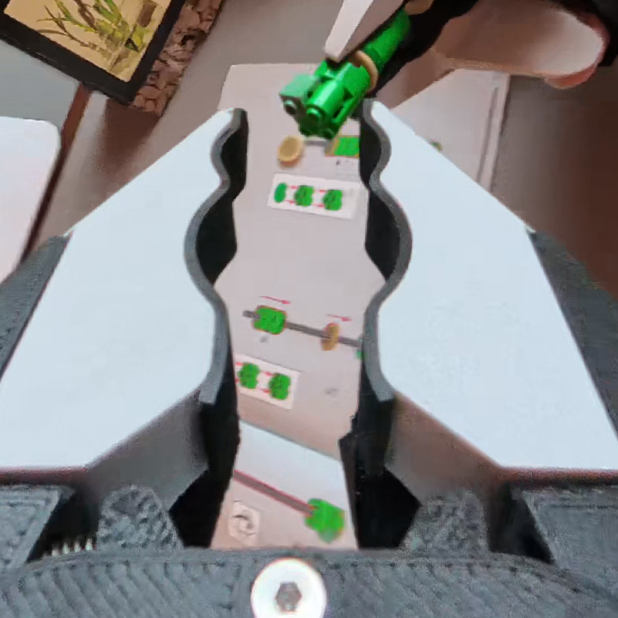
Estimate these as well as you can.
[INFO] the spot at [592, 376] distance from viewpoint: 8 centimeters.
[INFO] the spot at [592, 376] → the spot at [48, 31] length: 33 centimeters.
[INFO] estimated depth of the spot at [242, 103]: 36 centimeters.
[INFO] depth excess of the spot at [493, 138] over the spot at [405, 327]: 20 centimeters.
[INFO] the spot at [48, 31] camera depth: 31 centimeters.
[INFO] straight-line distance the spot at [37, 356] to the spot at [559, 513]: 6 centimeters.
